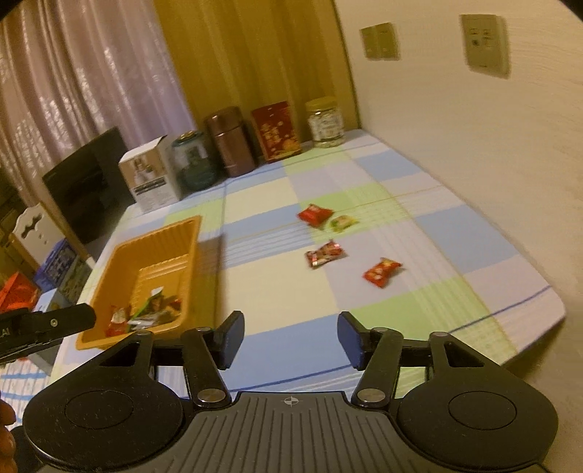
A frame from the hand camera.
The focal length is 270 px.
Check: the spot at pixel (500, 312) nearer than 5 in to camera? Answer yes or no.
No
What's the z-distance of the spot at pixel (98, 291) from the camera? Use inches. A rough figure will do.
16 in
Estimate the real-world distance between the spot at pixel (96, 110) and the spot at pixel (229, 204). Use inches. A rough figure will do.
58 in
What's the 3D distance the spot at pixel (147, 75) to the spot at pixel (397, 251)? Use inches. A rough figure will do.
66 in
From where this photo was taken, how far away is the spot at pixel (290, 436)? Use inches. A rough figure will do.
2 in
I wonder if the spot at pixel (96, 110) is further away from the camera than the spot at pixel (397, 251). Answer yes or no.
Yes
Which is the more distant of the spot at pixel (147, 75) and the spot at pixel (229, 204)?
The spot at pixel (147, 75)
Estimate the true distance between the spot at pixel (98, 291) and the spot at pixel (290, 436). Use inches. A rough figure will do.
19 in
